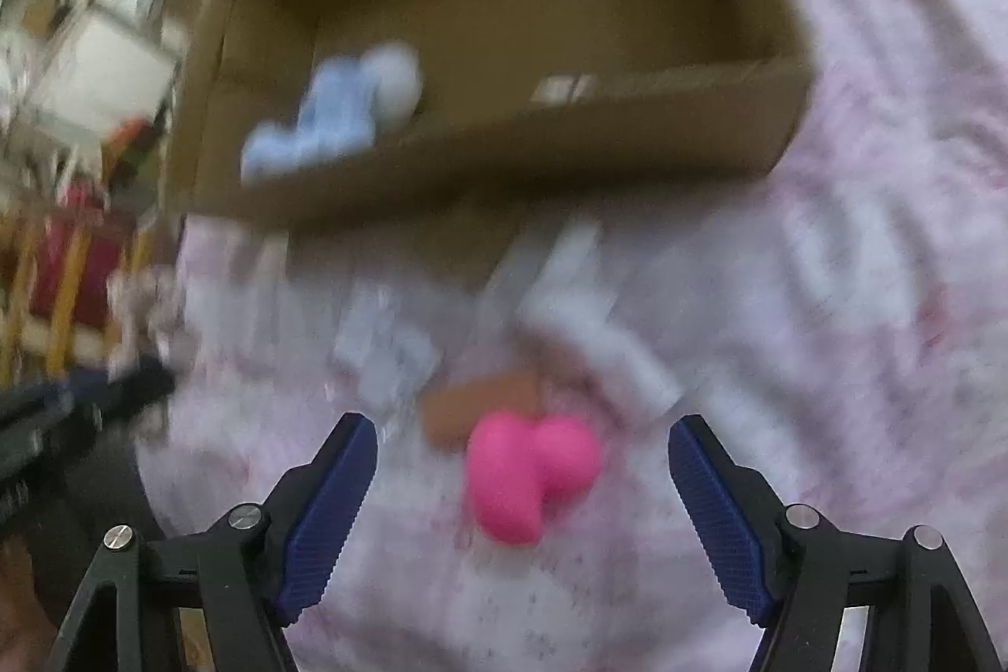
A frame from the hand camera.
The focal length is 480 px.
Q: What's the actual width across the pink toy in centimetres? Tell me briefly.
A: The breadth of the pink toy is about 4.0 cm.
Q: Any idea how far the pink blanket located at (907, 325) is from the pink toy located at (521, 465) in centimetres? Use a full sentence.
A: Between the pink blanket located at (907, 325) and the pink toy located at (521, 465), the distance is 13.9 cm.
